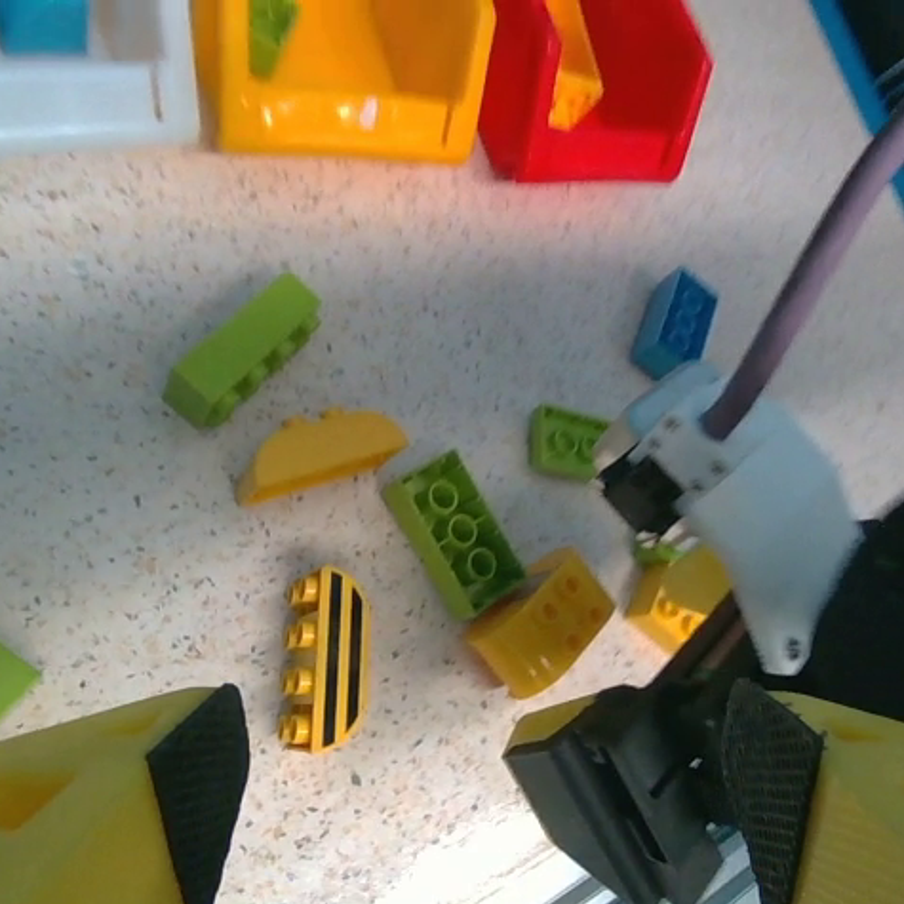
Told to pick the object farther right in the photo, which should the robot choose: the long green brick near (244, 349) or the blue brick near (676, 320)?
the blue brick
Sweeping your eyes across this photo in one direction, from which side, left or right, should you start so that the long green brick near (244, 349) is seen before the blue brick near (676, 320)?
left
